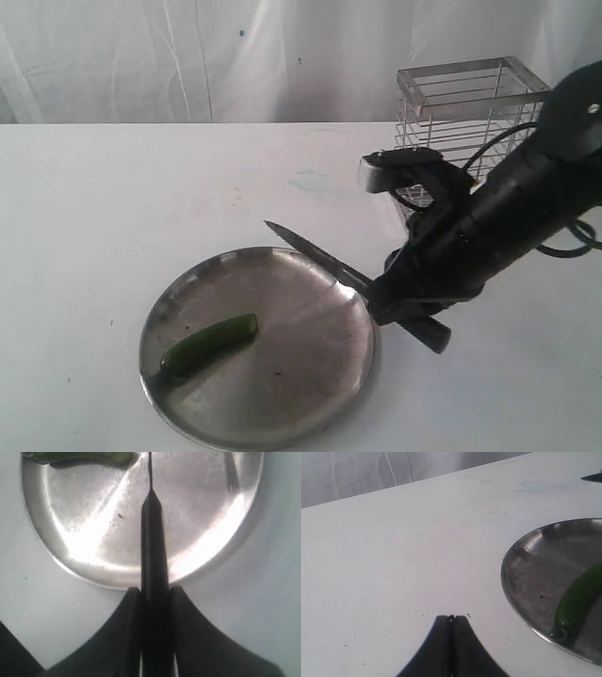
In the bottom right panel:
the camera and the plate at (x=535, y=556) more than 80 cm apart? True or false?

False.

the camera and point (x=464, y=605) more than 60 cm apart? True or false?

False.

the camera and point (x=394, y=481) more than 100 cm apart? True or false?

False.

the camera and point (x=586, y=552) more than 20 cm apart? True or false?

True.

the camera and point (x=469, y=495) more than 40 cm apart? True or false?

True.

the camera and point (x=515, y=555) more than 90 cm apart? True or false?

False.

